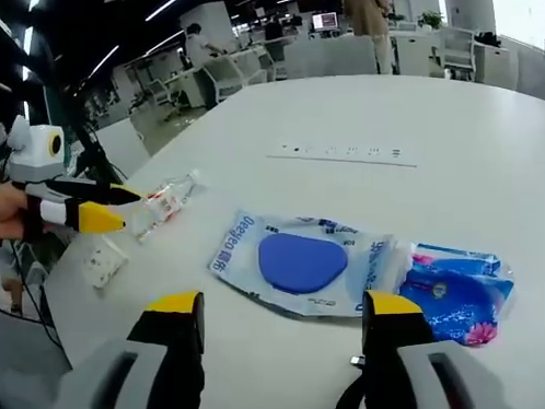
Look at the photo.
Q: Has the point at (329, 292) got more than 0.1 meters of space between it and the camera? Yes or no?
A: yes
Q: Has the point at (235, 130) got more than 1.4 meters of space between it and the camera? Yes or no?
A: no
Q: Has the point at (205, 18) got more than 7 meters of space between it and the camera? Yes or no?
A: no
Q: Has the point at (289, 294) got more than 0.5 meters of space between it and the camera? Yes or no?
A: no
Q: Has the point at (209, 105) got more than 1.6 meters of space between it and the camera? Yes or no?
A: yes
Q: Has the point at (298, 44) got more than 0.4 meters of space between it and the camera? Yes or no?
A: yes
